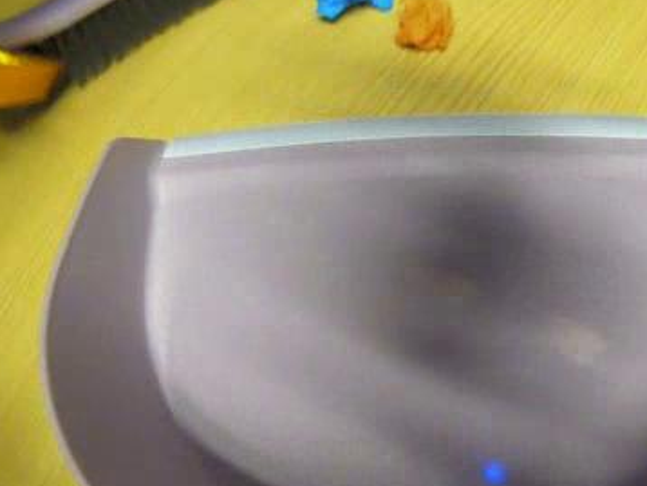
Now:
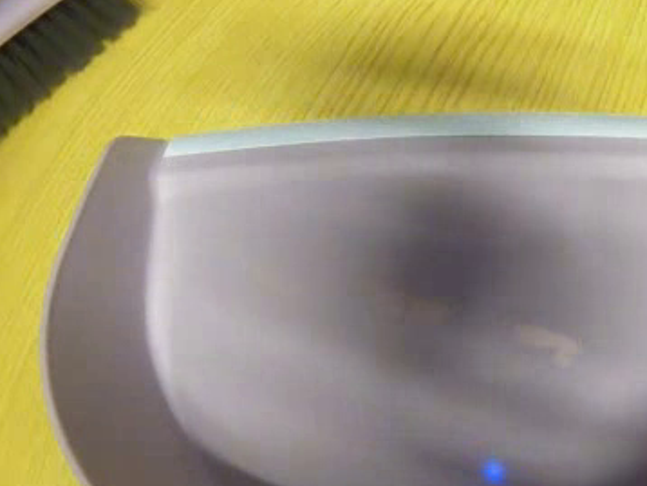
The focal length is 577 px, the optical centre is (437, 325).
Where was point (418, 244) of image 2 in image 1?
moved
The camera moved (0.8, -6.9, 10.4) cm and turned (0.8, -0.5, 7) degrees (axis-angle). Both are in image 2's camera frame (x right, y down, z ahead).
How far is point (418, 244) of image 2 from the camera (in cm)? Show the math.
Match in image 1: it moved, so can't triangulate
Depth by eye ≈ 16.5 cm
